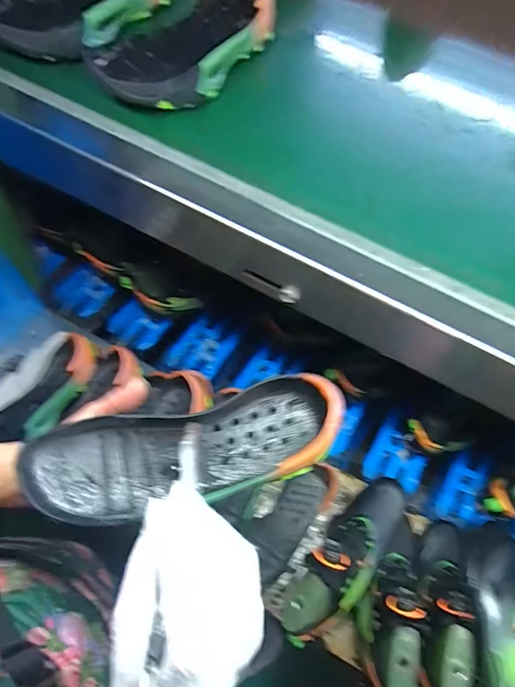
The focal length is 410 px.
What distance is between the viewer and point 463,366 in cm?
58.8

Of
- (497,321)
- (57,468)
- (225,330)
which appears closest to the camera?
(57,468)

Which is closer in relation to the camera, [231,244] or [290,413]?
[290,413]

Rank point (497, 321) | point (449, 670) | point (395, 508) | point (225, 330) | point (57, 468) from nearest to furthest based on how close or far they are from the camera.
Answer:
point (57, 468)
point (497, 321)
point (449, 670)
point (395, 508)
point (225, 330)

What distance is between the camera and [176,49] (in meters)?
0.539

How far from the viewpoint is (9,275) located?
792 millimetres

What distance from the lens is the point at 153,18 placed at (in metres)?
0.578

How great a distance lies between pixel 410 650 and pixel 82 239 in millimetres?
893

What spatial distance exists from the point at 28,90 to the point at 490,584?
2.557ft

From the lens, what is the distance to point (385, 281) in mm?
381

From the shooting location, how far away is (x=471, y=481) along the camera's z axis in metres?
0.659

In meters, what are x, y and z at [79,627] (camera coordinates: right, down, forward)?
(-0.170, 0.276, 0.365)

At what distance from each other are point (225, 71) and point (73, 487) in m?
0.465

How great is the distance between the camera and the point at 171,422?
34.0cm

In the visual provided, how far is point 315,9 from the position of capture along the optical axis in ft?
1.810

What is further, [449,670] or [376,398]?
[376,398]

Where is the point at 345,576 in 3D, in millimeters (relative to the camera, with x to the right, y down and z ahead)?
(114, 304, 476)

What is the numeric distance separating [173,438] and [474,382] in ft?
1.552

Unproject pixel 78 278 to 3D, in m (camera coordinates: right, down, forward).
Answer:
(-0.360, -0.114, 0.900)

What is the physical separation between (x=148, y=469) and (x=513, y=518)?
0.592m

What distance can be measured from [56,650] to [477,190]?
22.86 inches

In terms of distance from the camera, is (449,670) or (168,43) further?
(168,43)

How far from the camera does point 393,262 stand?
1.263ft
